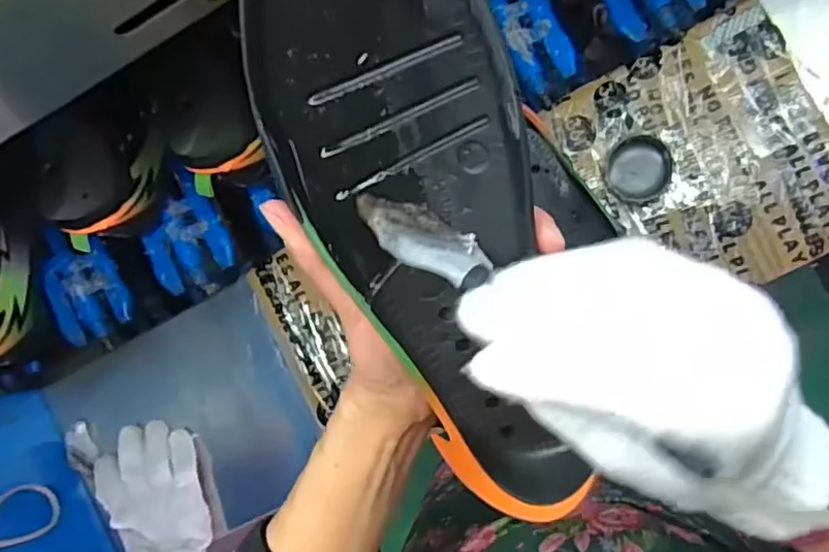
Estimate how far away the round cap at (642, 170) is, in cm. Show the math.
Endpoints: (638, 135), (638, 205)
True size ≈ 6.6 cm
Apparent size = 205 − 135 = 70 px
Focal length ≈ 610 px
Depth = focal length × true size / apparent size = 610 × 6.6 / 70 = 57.5 cm
